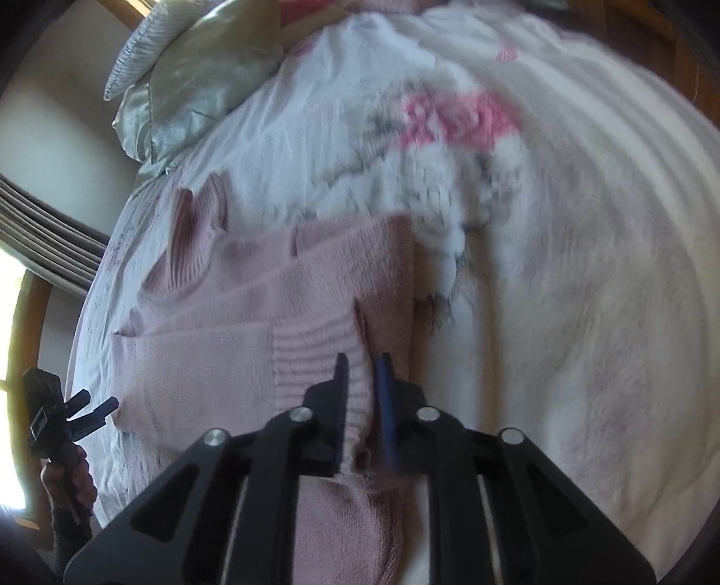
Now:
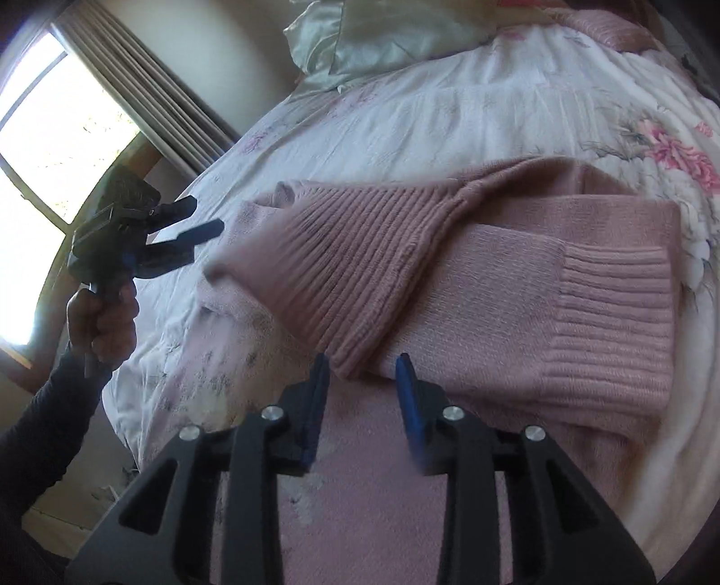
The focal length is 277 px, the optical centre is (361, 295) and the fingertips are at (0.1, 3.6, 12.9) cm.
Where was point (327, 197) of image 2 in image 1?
[161, 315]
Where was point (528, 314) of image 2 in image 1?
[257, 398]
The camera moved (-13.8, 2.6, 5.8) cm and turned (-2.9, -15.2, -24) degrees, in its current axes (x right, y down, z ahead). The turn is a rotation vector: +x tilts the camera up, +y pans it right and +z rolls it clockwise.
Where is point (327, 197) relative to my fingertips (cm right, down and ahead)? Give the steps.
In image 1: (161, 315)
Lens distortion: too large to triangulate
Estimated depth ≈ 25.4 cm
Right of the camera ≈ -3.3 cm
Down from the camera ≈ -9.5 cm
From the fingertips = (right, down, depth) - fingertips = (-3.3, -9.5, 25.4) - (0.1, 3.6, 12.9) = (-3.4, -13.1, 12.5) cm
Is that point where the fingertips would close? no
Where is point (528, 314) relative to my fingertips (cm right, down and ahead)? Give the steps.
In image 1: (257, 398)
Lens distortion: too large to triangulate
Estimated depth ≈ 13.3 cm
Right of the camera ≈ 9.2 cm
Down from the camera ≈ 1.1 cm
From the fingertips = (right, down, depth) - fingertips = (9.2, 1.1, 13.3) - (0.1, 3.6, 12.9) = (9.1, -2.5, 0.4) cm
Is that point where the fingertips would close? no
